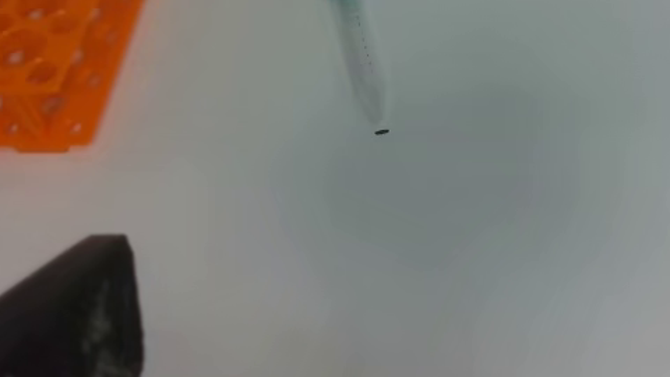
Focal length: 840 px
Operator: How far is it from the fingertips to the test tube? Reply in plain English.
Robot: Close to 0.387 m.
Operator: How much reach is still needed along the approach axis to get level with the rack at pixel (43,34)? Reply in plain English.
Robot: I'd say 0.331 m.
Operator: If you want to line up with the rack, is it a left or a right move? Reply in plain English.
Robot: Left.
